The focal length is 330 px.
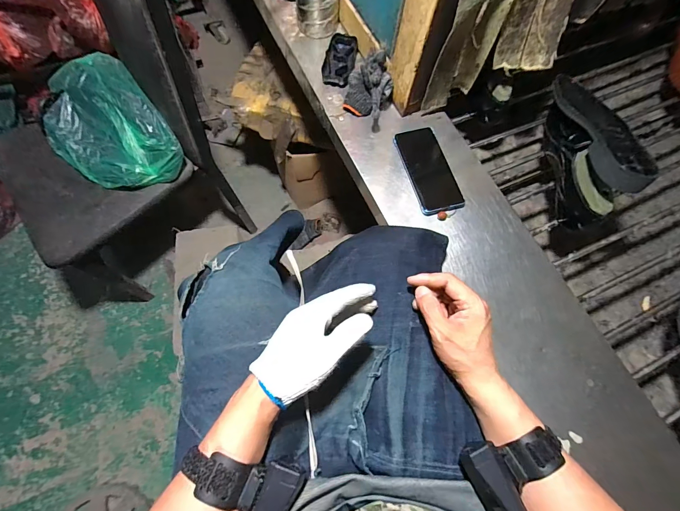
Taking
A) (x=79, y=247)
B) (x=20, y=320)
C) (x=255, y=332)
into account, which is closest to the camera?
(x=255, y=332)

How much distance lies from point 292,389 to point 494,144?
677 mm

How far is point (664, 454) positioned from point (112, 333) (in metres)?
1.37

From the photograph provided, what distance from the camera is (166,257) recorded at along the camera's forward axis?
1.19 m

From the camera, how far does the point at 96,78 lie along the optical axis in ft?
2.52

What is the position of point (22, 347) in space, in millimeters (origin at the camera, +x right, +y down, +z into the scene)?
(-1037, 301, 1075)

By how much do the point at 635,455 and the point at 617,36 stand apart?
803mm

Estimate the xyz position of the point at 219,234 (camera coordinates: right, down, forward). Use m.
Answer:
(-0.381, -0.067, 1.045)

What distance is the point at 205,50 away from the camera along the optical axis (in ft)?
5.13

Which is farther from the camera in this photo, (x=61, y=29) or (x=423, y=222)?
(x=61, y=29)

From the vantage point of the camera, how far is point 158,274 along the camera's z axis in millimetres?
1165

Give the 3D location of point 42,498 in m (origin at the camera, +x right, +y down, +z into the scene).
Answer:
(-0.848, 0.692, 0.938)

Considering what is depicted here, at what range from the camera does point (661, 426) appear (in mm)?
450

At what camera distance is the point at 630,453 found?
0.44 metres

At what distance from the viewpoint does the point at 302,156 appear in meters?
1.03

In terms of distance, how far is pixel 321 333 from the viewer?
352 millimetres

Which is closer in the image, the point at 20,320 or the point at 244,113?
the point at 244,113

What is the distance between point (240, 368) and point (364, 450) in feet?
0.53

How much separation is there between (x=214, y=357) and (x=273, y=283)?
0.370 ft

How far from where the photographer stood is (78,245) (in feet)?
2.58

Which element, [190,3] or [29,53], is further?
[190,3]

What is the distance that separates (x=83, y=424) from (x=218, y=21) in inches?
67.12

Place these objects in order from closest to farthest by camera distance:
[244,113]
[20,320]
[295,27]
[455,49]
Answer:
[455,49]
[295,27]
[244,113]
[20,320]
